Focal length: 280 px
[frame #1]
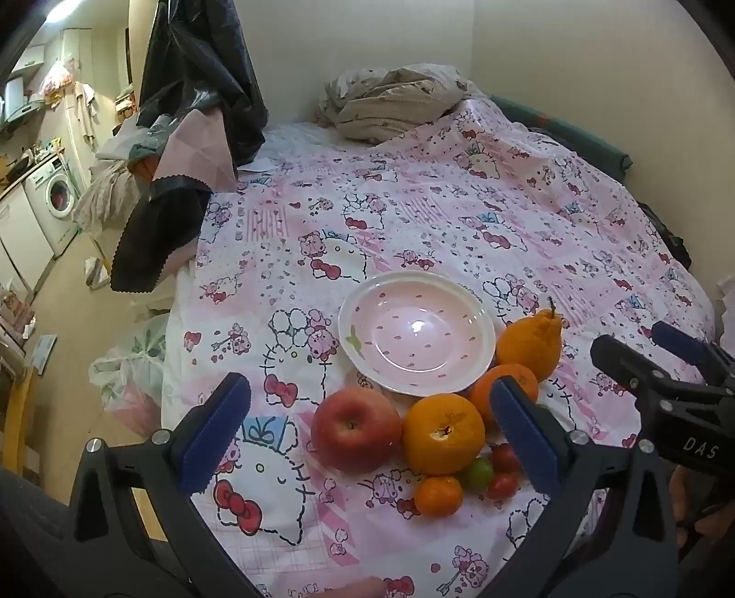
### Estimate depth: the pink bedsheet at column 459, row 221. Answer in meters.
about 0.555 metres

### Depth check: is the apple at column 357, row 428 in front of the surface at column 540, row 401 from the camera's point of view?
yep

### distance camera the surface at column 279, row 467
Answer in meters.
about 0.225 metres

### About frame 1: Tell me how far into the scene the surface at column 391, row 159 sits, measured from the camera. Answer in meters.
about 0.812 metres

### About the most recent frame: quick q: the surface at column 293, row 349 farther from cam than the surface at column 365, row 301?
nope

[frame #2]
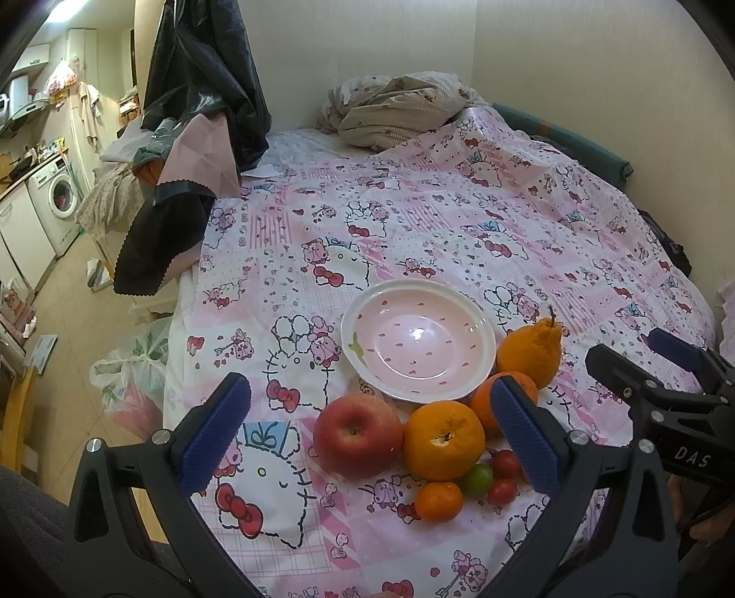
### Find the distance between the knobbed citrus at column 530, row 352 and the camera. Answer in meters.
about 0.277 metres

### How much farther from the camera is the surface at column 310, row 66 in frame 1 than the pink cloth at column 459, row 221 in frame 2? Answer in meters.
0.573 metres

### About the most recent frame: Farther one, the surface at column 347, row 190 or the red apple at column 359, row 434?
the surface at column 347, row 190

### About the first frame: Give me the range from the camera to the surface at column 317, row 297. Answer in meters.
about 0.399 metres

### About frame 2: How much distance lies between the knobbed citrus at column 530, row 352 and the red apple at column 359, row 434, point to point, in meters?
about 0.206 metres

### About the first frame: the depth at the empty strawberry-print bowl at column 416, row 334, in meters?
about 0.367 metres

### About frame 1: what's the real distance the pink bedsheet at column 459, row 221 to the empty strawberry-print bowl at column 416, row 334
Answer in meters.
about 0.305 metres

